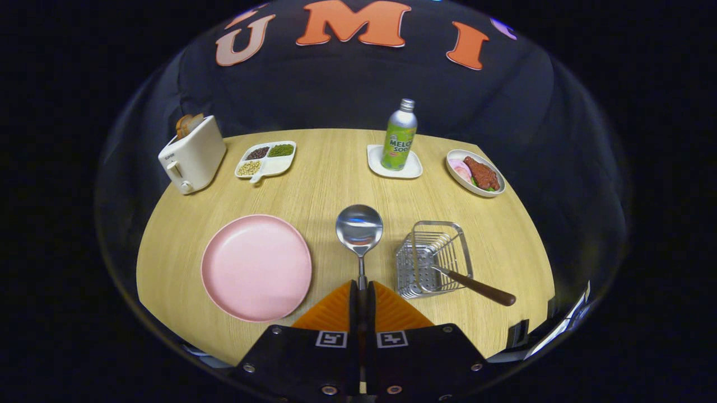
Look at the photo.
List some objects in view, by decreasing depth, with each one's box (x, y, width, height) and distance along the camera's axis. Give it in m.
white divided dish: [367, 144, 56, 35]; 0.449 m
white divided dish: [235, 140, 62, 43]; 0.413 m
brown meat: [464, 156, 36, 35]; 0.411 m
green soda bottle: [381, 99, 36, 72]; 0.324 m
pink plate: [201, 214, 110, 108]; 0.256 m

